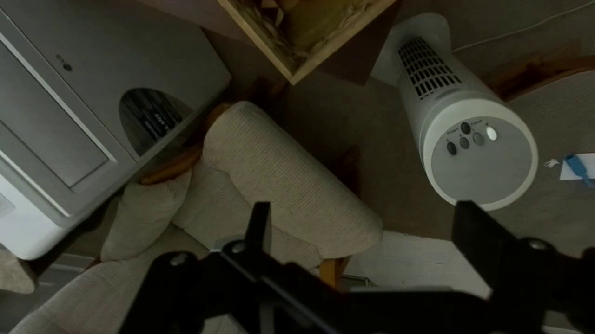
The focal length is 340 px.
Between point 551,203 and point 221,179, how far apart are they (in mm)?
853

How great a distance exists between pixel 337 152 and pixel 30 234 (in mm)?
983

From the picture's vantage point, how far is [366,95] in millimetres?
1191

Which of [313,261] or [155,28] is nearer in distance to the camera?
[155,28]

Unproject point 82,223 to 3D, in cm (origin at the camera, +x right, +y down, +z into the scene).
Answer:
(-44.8, 11.3, 70.7)

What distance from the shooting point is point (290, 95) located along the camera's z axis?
1.23 metres

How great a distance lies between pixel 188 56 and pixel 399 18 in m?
0.65

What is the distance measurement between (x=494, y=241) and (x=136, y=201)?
785mm

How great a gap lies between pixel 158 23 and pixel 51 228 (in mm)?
608

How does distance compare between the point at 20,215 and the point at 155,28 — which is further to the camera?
the point at 155,28

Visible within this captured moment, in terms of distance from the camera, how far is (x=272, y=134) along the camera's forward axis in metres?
0.82

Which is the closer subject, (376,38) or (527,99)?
(376,38)

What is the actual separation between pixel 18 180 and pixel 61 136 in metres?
0.10

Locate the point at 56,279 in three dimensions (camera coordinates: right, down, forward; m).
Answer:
(-1.235, 0.564, 1.736)

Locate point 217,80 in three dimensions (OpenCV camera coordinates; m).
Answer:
(-0.260, -0.283, 1.084)

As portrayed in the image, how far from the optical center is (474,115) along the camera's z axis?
0.47 m

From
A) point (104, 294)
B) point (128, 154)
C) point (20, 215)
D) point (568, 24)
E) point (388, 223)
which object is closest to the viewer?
point (20, 215)

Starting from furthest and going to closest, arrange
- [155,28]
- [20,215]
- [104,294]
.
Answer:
[155,28] → [104,294] → [20,215]

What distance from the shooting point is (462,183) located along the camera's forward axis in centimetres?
50.2

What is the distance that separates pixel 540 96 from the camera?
785 mm

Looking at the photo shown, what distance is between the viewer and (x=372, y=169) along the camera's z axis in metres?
1.35

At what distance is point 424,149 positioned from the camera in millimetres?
504

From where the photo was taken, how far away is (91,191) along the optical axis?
59.6cm
